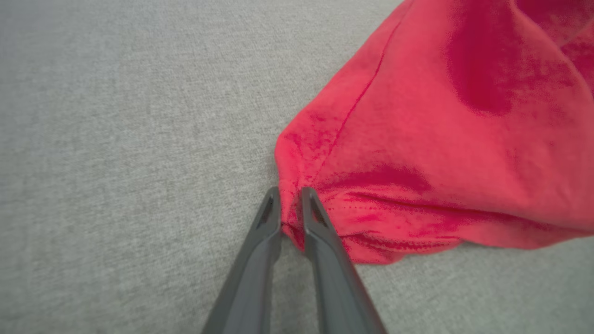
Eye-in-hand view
> Guess how far the spot at (540, 271) is from the lens.
Approximately 12.2 centimeters
> Camera distance of the spot at (407, 33)?
Approximately 10.5 centimeters
> So how far away from us is the spot at (366, 279) in this picture?
Approximately 9.8 centimeters
